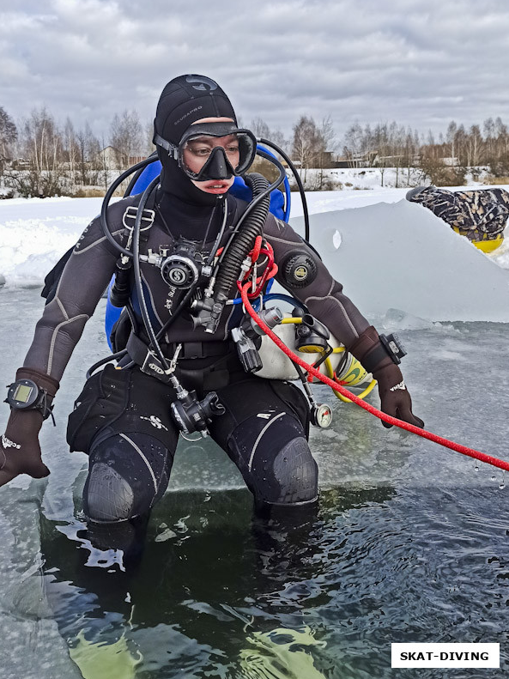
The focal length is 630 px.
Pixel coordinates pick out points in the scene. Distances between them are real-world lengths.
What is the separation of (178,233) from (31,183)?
2769 cm

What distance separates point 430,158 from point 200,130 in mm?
41105

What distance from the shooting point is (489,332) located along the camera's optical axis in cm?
399

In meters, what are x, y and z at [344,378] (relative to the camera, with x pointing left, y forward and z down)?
(-0.40, 2.82, 0.17)

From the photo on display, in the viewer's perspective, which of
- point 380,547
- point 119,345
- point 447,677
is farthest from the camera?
point 119,345

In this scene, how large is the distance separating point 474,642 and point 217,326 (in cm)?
119

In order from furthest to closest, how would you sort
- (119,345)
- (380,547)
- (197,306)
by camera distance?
(119,345) > (197,306) > (380,547)

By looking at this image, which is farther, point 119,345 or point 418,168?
point 418,168

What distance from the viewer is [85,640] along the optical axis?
4.56 ft

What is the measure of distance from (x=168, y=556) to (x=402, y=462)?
0.97 m

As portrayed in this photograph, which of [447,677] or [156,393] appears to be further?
[156,393]

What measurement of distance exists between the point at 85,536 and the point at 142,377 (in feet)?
1.87

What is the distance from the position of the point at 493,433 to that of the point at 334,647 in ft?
4.54

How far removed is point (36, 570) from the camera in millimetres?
1642

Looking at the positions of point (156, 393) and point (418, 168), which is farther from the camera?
point (418, 168)

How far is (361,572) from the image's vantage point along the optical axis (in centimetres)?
160

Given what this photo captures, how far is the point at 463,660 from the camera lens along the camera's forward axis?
4.24 ft

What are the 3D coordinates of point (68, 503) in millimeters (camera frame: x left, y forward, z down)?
(589, 1999, 518)

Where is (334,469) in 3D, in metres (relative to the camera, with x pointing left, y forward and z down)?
(-0.28, 2.21, 0.46)

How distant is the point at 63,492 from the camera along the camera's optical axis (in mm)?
2073

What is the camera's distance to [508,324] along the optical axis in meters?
4.17

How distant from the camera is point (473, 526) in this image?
1.79 m

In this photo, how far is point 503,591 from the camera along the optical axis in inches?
58.5
